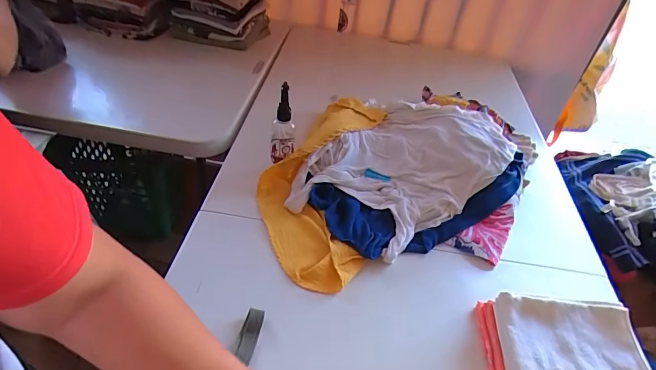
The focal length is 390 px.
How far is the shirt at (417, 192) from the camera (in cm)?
78.5
